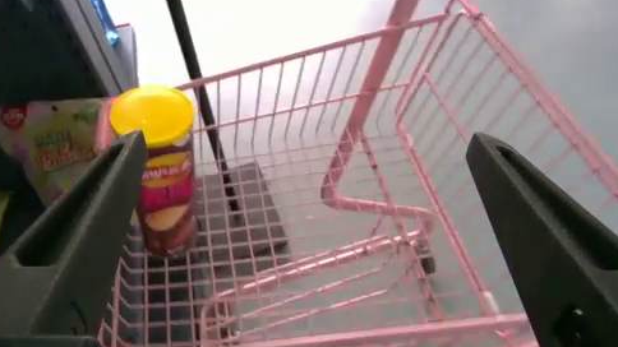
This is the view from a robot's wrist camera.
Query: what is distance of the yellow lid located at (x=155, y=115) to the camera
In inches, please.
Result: 13.1 inches
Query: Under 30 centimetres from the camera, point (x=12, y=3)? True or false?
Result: false
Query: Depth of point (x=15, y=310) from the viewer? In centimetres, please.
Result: 6.2 centimetres
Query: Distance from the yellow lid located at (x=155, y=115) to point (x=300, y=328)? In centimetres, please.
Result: 75.9 centimetres
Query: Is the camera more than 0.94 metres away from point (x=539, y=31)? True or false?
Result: true
